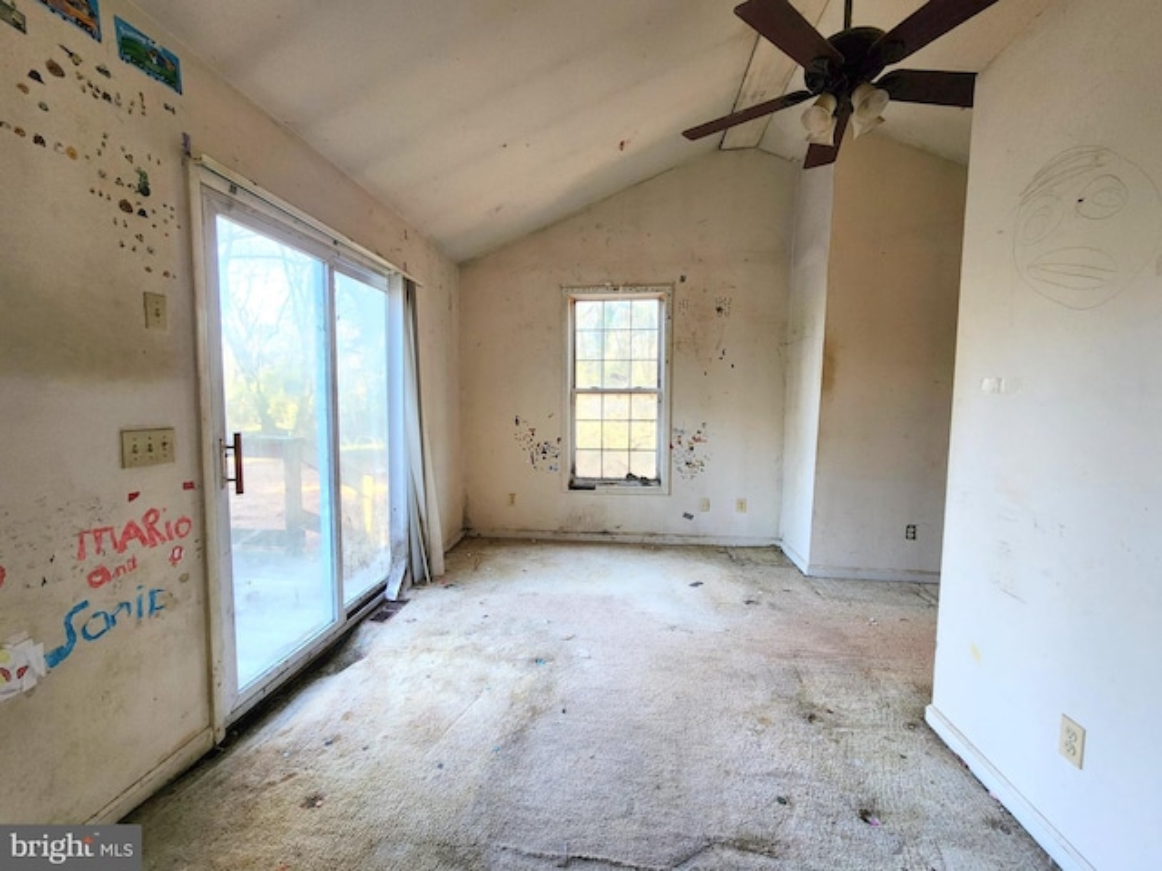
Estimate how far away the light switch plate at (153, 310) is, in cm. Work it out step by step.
Endpoints: (154, 292), (156, 330)
Real size ≈ 11.4 cm
Size in the image = √((156 − 154)² + (330 − 292)²) = 38 px
Focal length ≈ 490 px
Distance from the camera = focal length × real size / size in the image = 490 × 11.4 / 38 = 147.0 cm
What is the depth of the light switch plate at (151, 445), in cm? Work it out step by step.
Endpoints: (120, 447), (175, 447)
Real size ≈ 16.2 cm
Size in the image = 175 − 120 = 55 px
Distance from the camera = focal length × real size / size in the image = 490 × 16.2 / 55 = 144.3 cm
